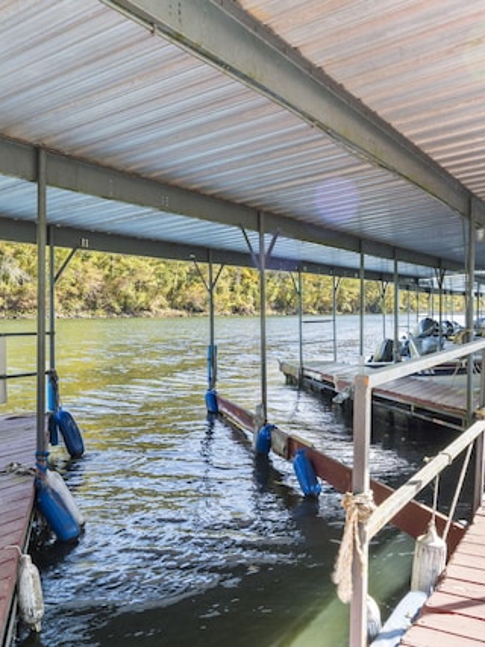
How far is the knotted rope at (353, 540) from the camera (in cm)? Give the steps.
Opposite edges: (360, 493), (345, 603)
Actual span ≈ 35.5 cm
Apparent span = √((360 - 345)² + (603 - 493)²) = 111 px
Focal length ≈ 610 px
Depth = focal length × actual span / apparent span = 610 × 35.5 / 111 = 195.1 cm
